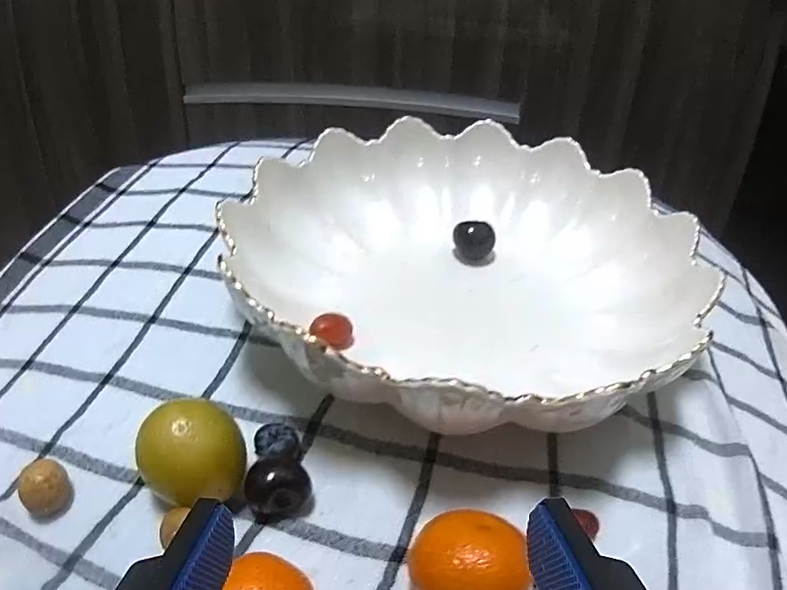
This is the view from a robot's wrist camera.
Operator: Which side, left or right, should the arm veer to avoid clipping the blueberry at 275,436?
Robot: right
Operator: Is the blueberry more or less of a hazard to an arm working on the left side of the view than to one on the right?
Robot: more
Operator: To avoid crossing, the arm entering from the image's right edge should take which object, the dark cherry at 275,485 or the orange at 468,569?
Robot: the orange
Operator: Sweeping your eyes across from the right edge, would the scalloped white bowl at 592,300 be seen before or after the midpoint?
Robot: before
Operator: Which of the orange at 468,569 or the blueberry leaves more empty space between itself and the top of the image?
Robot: the orange
